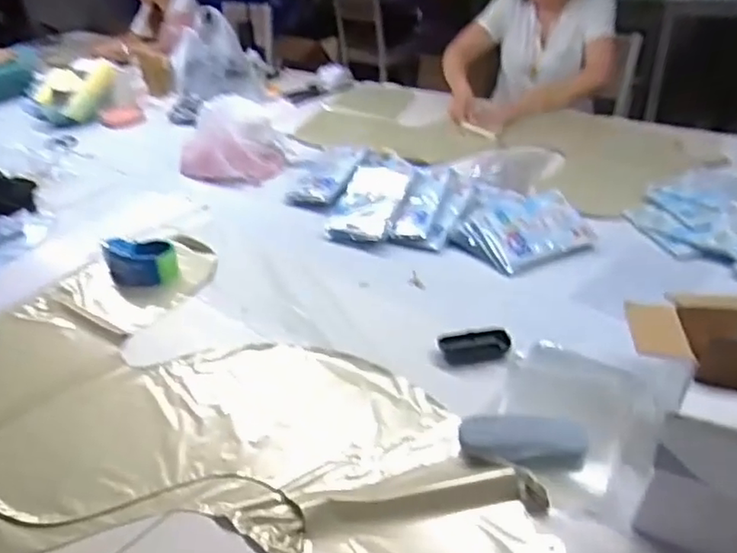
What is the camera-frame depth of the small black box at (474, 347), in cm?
98.4
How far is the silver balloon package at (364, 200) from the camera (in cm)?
137.3
